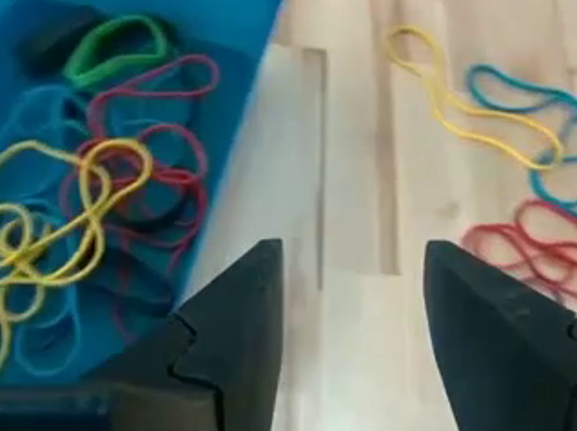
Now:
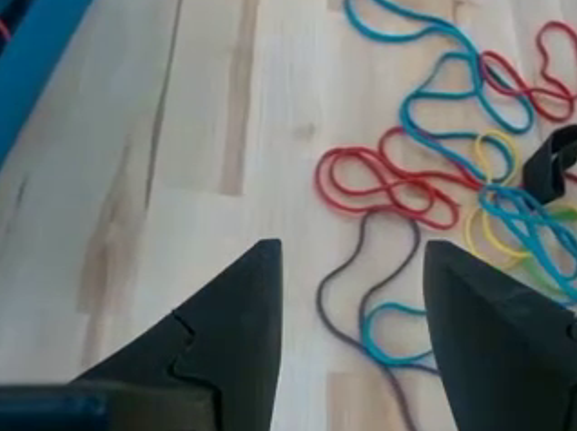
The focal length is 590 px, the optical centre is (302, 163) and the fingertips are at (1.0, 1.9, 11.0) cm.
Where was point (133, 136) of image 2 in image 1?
[301, 226]
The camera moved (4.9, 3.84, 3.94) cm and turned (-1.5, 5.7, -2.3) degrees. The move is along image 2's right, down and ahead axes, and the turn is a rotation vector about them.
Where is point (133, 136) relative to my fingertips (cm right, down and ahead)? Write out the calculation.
In image 1: (301, 226)
Lens distortion: small
With the camera's turn undone = (301, 226) rotated by (1.5, -5.7, 2.3) degrees = (240, 209)
Disparity in x = 240 - 133 = 107 px
Pixels from centre = 240 - 302 = -62 px
Depth = (focal length * move right - pixels from centre * move ahead) / disparity = (590 * 4.9 - (-62) * 3.94) / 107 = (2891 - (-244.28)) / 107 = 3135.28 / 107 = 29.3 cm
Right of the camera = (x - centre x) * depth / focal length = (133 - 302) * 29.3 / 590 = -8.4 cm
Down from the camera = (y - centre y) * depth / focal length = (136 - 163) * 29.3 / 590 = -1.3 cm
Offset = (right, down, depth) - fingertips = (-8.4, -1.3, 29.3) - (1.0, 1.9, 11.0) = (-9.4, -3.2, 18.3) cm
Between the fingers? no
